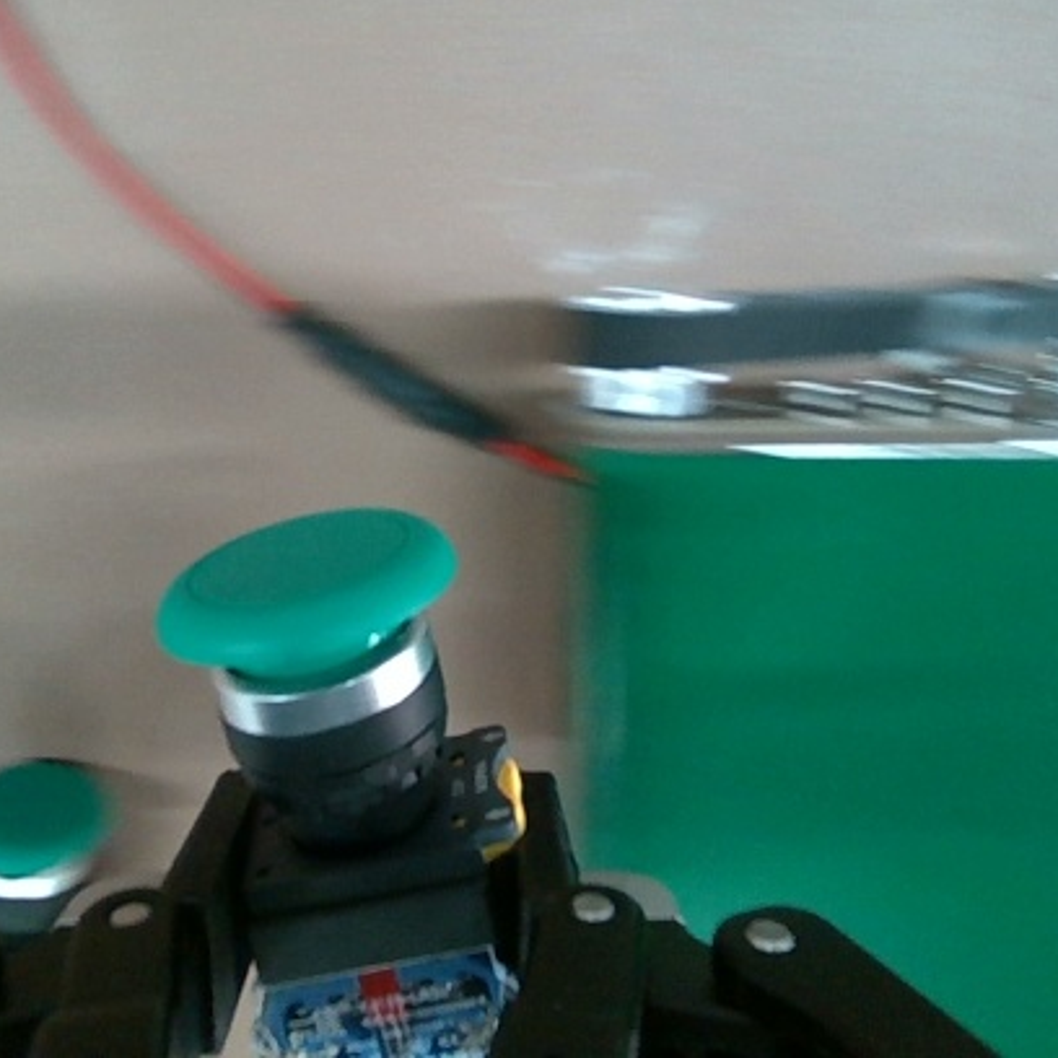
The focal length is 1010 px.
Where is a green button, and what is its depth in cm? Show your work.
Position in the image: (296, 597)
Edges: (160, 638), (452, 555)
Size in pixels = √((452 - 160)² + (638 - 555)²) = 304 px
Actual size ≈ 4.3 cm
Depth = focal length × actual size / size in pixels = 1010 × 4.3 / 304 = 14.3 cm
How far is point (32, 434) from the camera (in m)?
0.25
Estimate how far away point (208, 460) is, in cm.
25.0
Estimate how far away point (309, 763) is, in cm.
13.0
